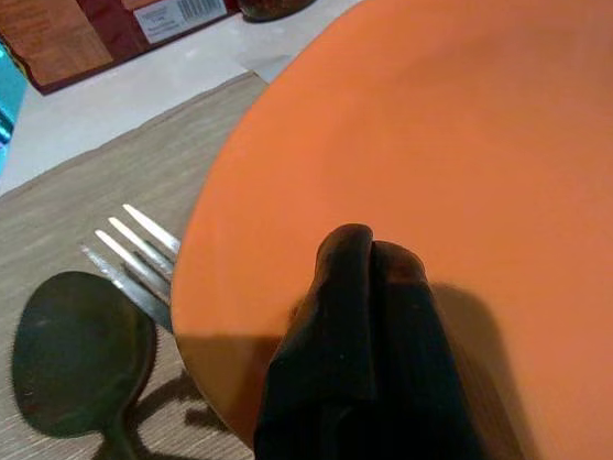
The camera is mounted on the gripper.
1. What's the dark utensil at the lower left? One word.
Spoon
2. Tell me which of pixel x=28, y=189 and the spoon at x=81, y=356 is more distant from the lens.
pixel x=28, y=189
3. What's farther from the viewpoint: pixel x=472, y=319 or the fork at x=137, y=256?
the fork at x=137, y=256
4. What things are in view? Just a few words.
Plate, fork, spoon, placemat, box, black gripper
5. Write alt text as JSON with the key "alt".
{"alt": "A black gripper over an orange plate, with a fork and a dark spoon on a placemat"}
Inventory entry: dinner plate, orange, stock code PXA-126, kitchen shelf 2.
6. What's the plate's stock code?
The plate's stock code is PXA-126.
